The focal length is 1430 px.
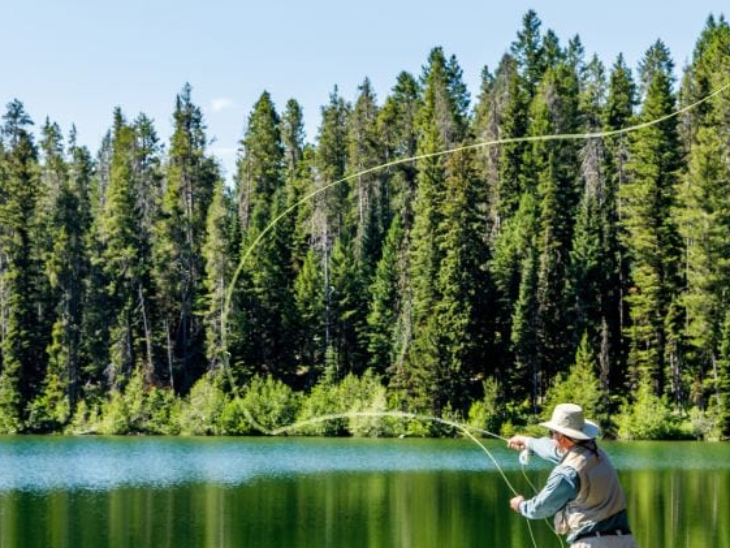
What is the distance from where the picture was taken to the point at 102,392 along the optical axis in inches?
3109

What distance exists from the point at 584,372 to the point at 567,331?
5.08 metres

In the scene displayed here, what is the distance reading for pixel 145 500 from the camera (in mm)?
35368

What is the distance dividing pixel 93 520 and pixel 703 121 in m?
52.0

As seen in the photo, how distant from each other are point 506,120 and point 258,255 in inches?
647

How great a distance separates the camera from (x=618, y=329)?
76744mm

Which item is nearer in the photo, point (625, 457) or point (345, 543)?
point (345, 543)

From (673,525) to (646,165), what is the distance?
48164 mm

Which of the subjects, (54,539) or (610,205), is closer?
(54,539)

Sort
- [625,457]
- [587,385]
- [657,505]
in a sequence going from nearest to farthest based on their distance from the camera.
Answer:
[657,505], [625,457], [587,385]

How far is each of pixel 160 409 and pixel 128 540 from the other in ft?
160

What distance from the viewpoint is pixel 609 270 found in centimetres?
7604

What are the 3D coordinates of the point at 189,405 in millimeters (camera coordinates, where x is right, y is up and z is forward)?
(-9216, -6890, 74402)

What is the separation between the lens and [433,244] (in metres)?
72.8

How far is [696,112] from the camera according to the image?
77.5 m

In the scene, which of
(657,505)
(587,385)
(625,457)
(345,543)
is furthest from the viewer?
(587,385)

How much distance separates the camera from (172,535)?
27632 millimetres

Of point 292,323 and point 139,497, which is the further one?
point 292,323

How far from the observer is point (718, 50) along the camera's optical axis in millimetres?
75601

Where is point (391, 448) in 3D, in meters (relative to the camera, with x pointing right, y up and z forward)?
(1.07, -7.17, 58.37)

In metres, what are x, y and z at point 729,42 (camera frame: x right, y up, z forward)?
(19.66, 12.47, 78.17)

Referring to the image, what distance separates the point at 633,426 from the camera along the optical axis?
221ft

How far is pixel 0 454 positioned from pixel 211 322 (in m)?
20.3
